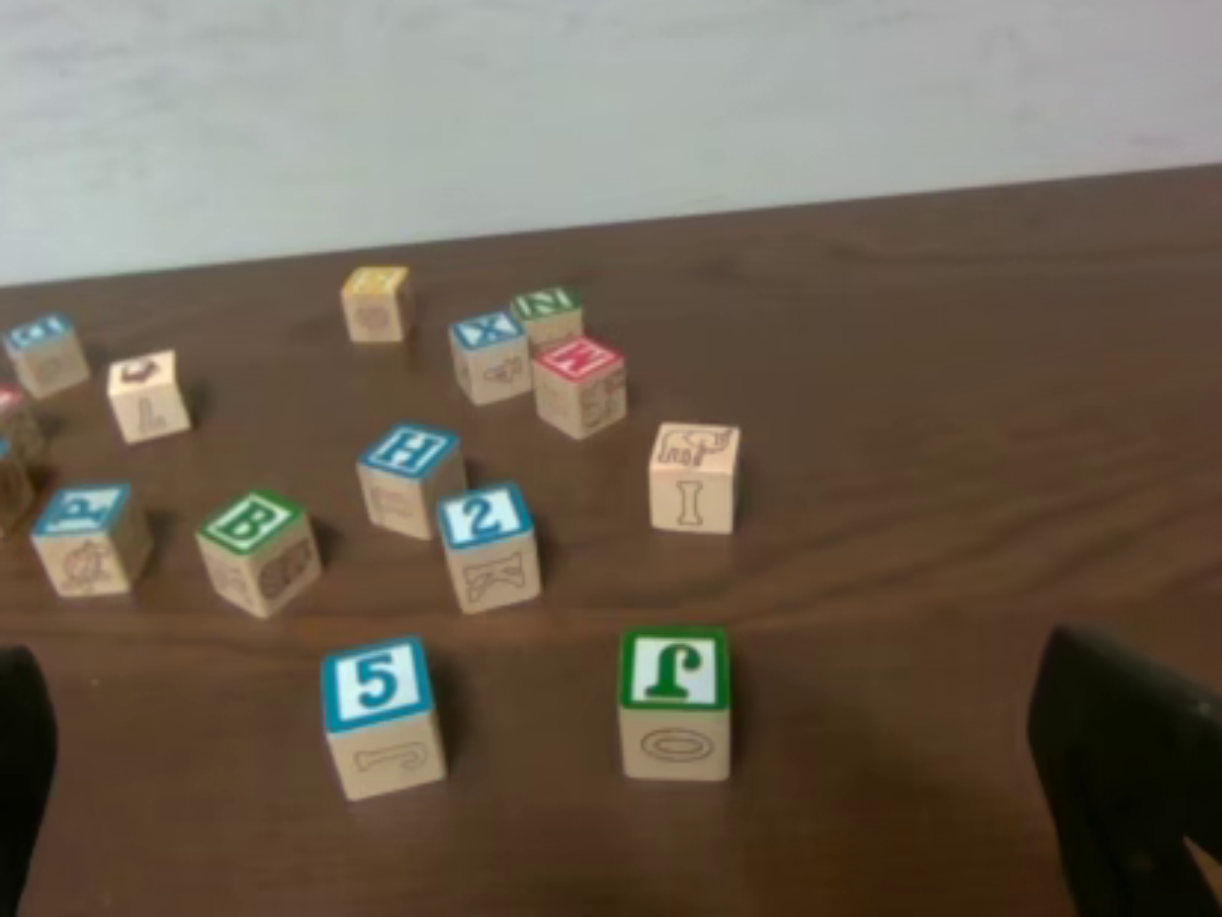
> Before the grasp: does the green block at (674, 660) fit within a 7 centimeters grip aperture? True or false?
true
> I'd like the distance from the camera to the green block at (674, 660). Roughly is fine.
roughly 27 centimeters
